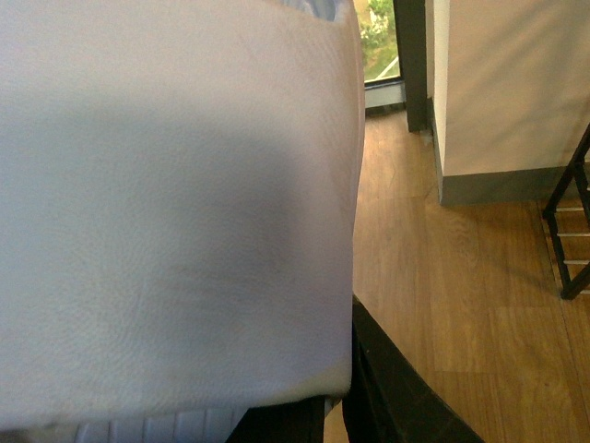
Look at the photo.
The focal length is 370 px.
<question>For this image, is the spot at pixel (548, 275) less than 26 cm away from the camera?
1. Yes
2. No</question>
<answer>2</answer>
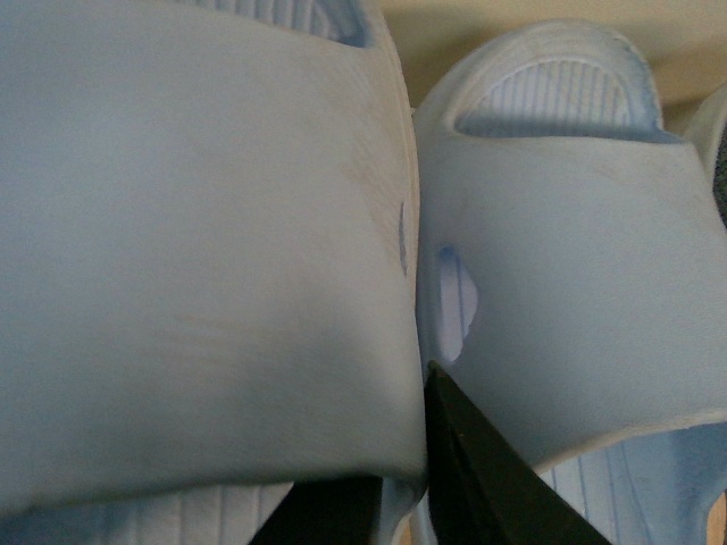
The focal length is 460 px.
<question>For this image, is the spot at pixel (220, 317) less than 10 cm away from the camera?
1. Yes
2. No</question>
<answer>1</answer>
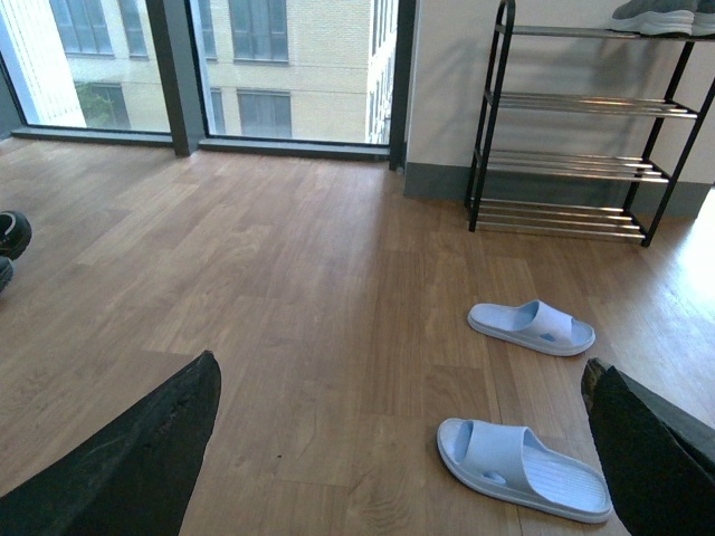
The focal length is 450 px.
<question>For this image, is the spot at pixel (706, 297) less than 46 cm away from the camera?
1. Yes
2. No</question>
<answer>2</answer>
